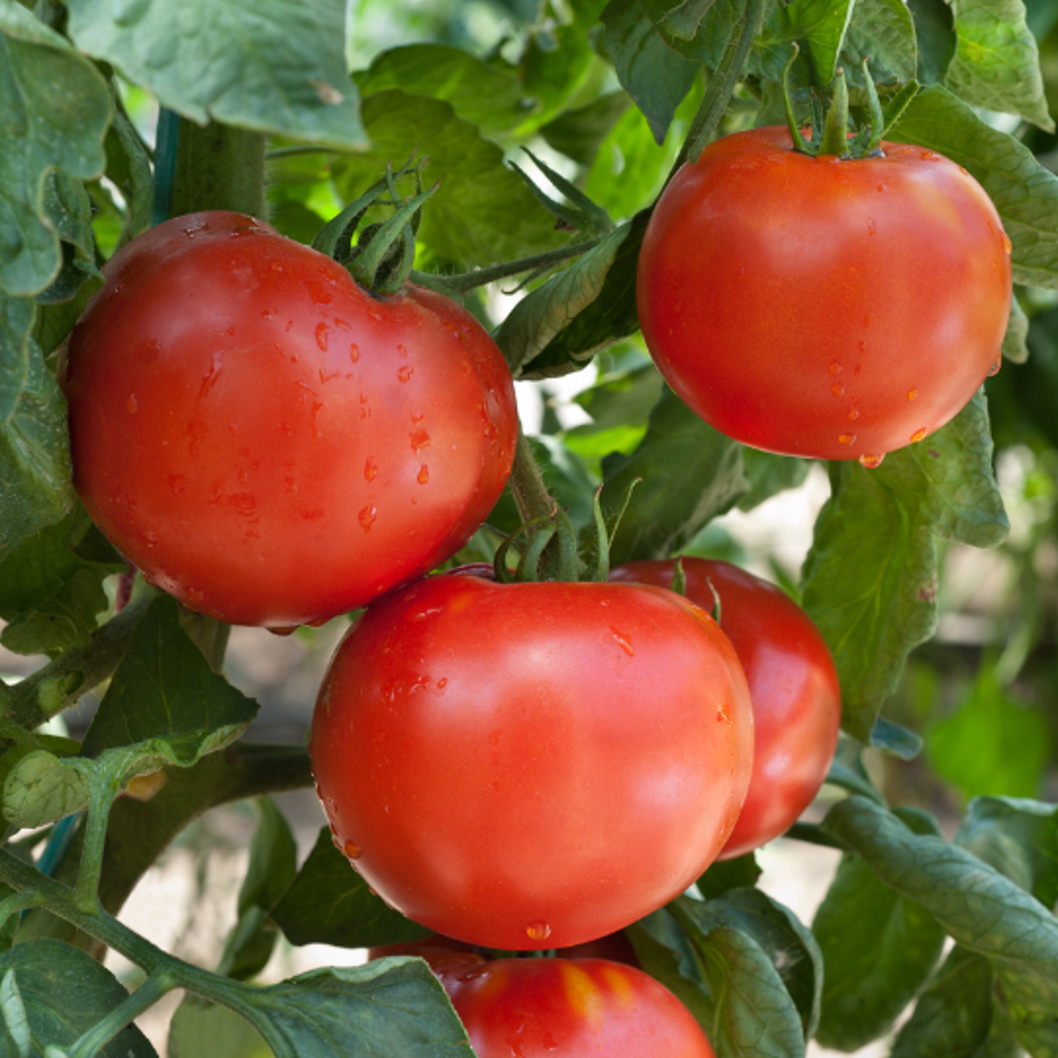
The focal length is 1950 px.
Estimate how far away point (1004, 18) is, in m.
0.405
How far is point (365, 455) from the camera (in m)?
0.326
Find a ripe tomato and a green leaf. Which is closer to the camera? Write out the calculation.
Ripe tomato: at (281, 424), depth ≈ 32.0 cm
Green leaf: at (896, 555), depth ≈ 44.7 cm
Comparison: 32.0 < 44.7
Answer: ripe tomato
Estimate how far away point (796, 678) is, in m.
0.419
